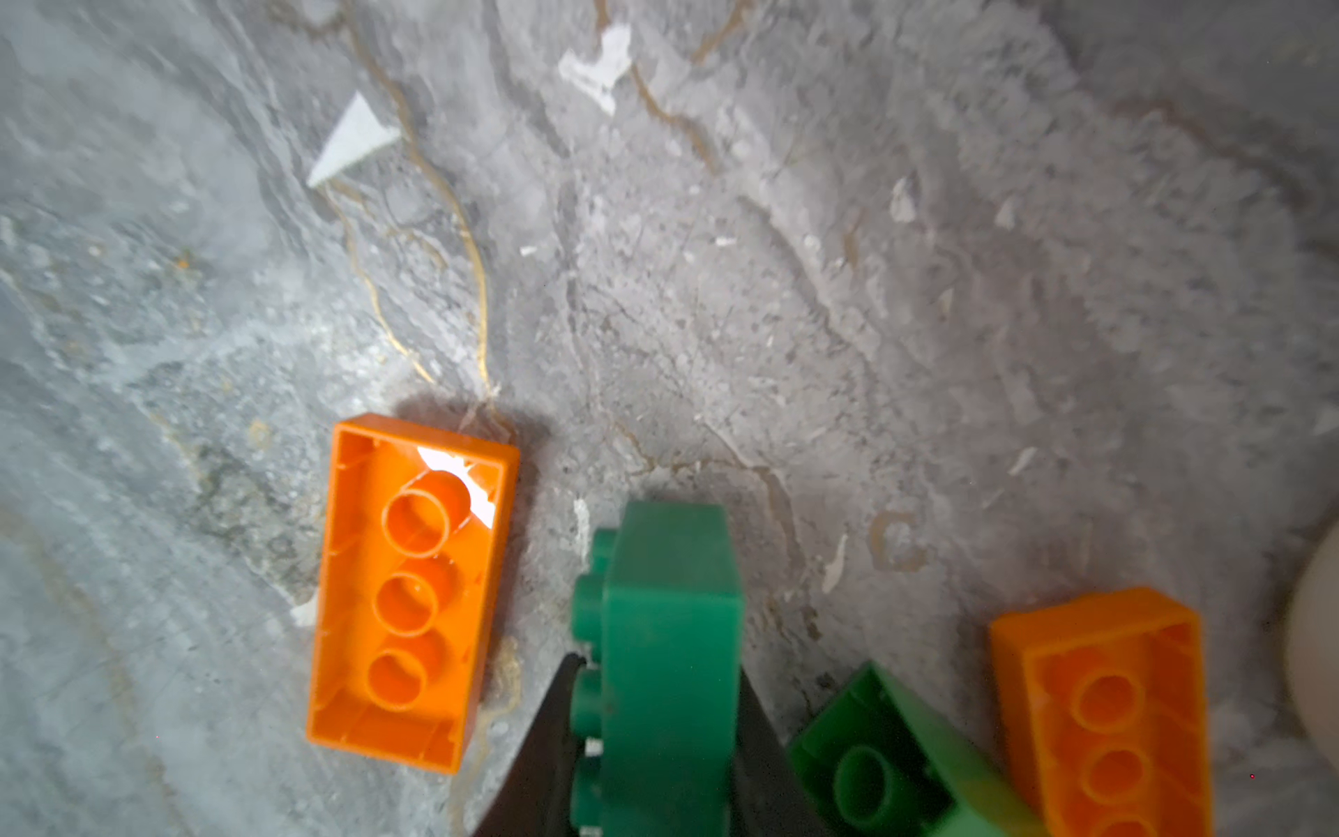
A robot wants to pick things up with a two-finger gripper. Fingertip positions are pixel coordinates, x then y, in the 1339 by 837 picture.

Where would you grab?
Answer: [[301, 548], [554, 608]]

